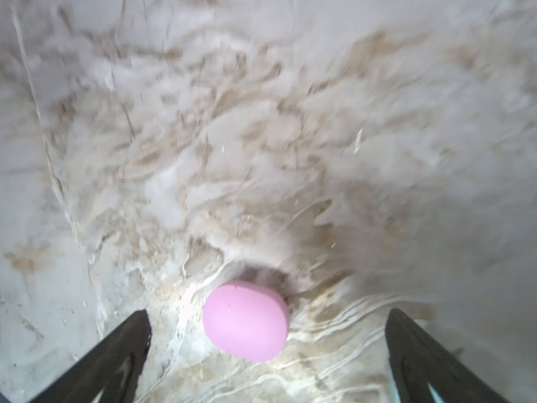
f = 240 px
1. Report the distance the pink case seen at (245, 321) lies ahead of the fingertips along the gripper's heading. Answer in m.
0.047 metres forward.
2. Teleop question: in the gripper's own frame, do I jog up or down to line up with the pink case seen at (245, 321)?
It's down.
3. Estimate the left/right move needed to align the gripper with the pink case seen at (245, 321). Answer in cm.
Something like 1.7 centimetres left.
